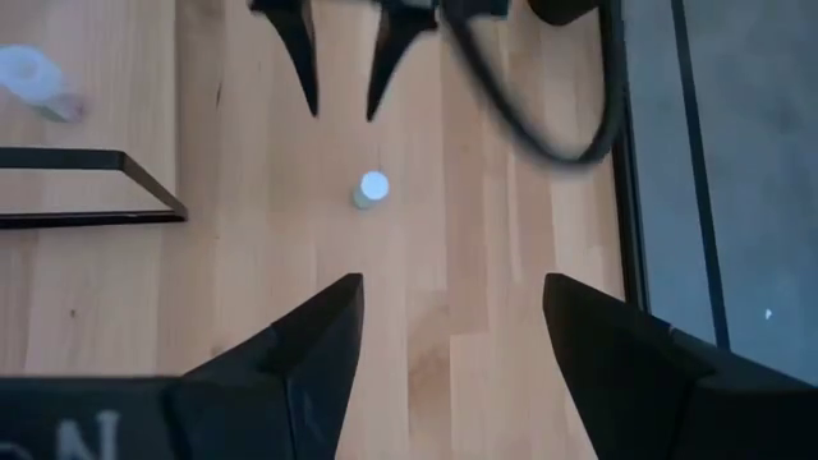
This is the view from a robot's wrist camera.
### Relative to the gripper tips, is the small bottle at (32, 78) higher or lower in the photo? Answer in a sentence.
In the photo, the small bottle at (32, 78) appears higher than the gripper tips.

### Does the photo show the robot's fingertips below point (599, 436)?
No.

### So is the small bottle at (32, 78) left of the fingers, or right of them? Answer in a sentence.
Relative to my fingers, the small bottle at (32, 78) is on my left.

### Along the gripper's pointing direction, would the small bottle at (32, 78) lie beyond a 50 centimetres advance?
No.

